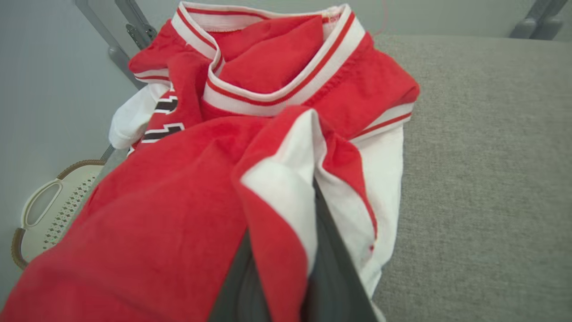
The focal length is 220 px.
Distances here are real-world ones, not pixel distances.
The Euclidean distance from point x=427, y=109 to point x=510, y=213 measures 3 in.
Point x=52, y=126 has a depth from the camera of 17 in.
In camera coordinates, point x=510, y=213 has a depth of 5 in.
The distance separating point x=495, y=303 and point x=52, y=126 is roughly 27 in.
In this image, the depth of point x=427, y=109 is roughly 7 in.
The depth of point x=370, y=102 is 5 in.
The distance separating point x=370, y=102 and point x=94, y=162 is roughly 23 in.
